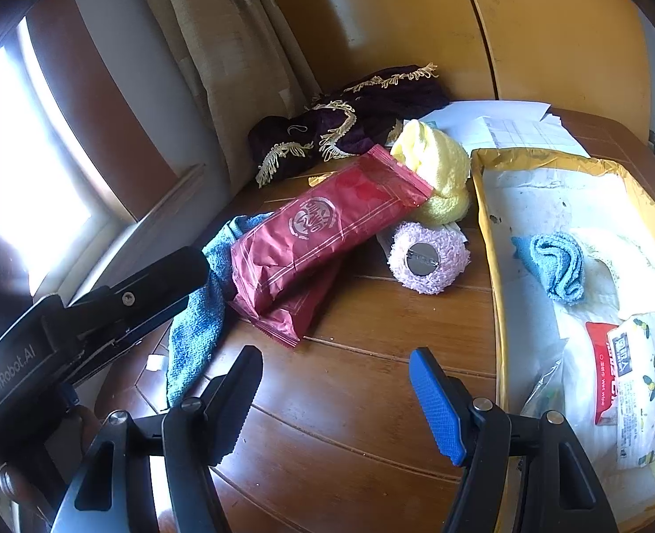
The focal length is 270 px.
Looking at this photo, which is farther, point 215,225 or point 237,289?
point 215,225

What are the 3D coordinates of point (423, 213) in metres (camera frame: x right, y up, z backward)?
(0.073, 0.042, -0.199)

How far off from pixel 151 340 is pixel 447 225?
0.355 metres

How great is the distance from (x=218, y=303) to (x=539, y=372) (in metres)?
0.260

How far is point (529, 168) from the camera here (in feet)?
0.646

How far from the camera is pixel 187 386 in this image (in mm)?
204

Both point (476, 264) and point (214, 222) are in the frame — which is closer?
point (476, 264)

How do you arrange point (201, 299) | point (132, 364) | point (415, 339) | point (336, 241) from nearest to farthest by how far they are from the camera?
point (415, 339) → point (336, 241) → point (201, 299) → point (132, 364)

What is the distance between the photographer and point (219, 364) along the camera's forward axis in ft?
0.708

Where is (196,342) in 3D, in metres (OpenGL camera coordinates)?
(-0.123, -0.070, -0.229)

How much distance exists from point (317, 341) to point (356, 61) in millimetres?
598

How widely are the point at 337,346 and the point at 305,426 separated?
0.061 m

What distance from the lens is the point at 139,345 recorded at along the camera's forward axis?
0.951ft

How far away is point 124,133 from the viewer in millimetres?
296

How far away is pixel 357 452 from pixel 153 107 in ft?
1.744

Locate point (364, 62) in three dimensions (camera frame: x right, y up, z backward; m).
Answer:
(0.080, 0.458, -0.480)

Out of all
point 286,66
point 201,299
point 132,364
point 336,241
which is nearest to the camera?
point 336,241

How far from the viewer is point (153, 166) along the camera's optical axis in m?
0.352

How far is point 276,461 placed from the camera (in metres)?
0.142

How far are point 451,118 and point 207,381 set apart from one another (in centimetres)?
51.6

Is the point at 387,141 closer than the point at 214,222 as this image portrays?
Yes

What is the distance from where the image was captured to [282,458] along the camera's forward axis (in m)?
0.142

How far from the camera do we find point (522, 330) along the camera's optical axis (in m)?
0.137
